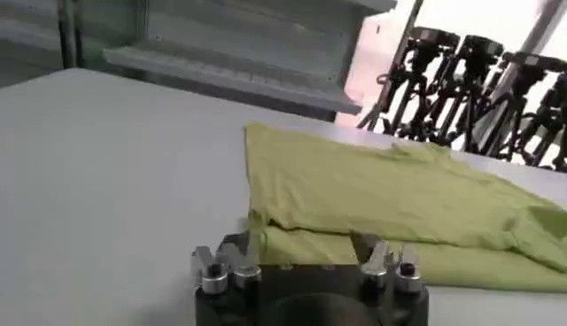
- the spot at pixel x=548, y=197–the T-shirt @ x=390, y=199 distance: 39.2 cm
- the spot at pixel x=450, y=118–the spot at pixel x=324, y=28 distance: 69.9 cm
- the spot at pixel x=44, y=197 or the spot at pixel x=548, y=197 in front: The spot at pixel x=44, y=197
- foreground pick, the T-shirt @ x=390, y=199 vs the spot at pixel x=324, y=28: The T-shirt @ x=390, y=199
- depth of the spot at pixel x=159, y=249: 22.0 cm
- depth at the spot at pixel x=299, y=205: 31.3 cm
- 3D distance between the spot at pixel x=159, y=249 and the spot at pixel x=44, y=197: 10.9 cm
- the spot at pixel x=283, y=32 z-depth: 129.0 cm
